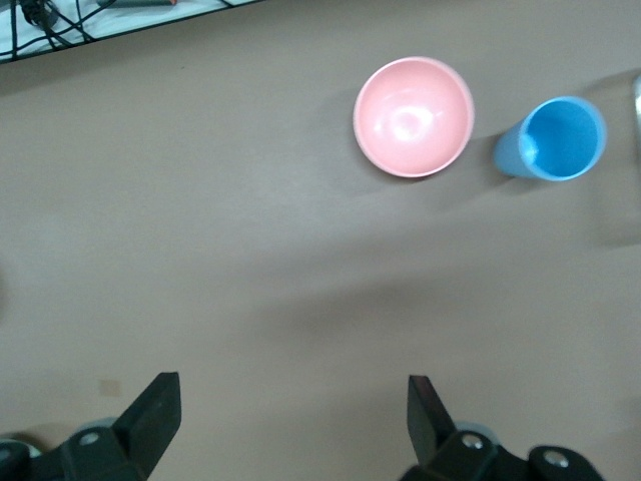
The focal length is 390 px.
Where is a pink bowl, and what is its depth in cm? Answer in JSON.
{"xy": [415, 105], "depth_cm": 48.1}
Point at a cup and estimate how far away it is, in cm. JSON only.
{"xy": [557, 142], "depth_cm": 44.8}
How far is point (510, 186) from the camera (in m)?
0.502
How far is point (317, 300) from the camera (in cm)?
52.3
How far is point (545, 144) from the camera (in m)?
0.470
